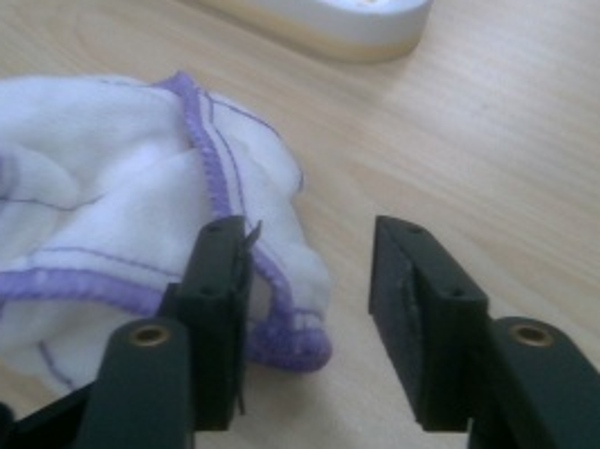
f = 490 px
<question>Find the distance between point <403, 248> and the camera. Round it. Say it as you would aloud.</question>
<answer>Nine centimetres</answer>
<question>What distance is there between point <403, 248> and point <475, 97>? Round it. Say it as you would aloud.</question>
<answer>Fifteen centimetres</answer>
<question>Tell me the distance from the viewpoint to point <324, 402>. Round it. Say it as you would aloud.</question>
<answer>Fourteen centimetres</answer>
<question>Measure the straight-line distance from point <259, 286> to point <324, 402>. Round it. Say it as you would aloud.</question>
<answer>Six centimetres</answer>
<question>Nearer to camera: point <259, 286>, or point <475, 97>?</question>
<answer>Point <259, 286></answer>
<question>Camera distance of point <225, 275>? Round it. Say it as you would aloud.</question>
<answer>Eight centimetres</answer>
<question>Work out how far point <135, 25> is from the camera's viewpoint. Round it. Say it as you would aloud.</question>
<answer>Twenty-three centimetres</answer>
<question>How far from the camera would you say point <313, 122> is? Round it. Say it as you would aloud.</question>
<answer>Twenty centimetres</answer>
